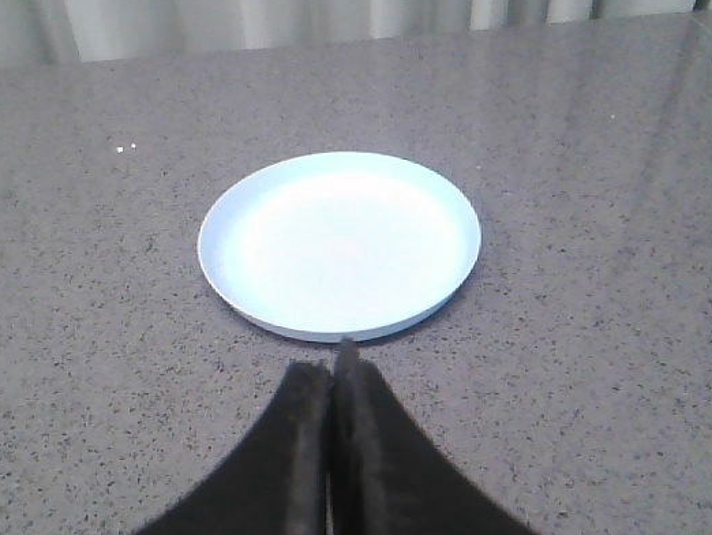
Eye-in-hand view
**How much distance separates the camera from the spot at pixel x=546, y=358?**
15.0 in.

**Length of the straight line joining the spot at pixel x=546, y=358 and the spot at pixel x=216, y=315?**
7.8 in.

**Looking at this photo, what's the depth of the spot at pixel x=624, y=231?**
18.0 in.

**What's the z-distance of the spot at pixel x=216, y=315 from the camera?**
16.3 in.

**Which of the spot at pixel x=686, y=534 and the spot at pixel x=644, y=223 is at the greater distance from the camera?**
The spot at pixel x=644, y=223.

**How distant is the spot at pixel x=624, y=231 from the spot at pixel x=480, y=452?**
8.1 in.

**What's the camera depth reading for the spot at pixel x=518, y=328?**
15.6 in.

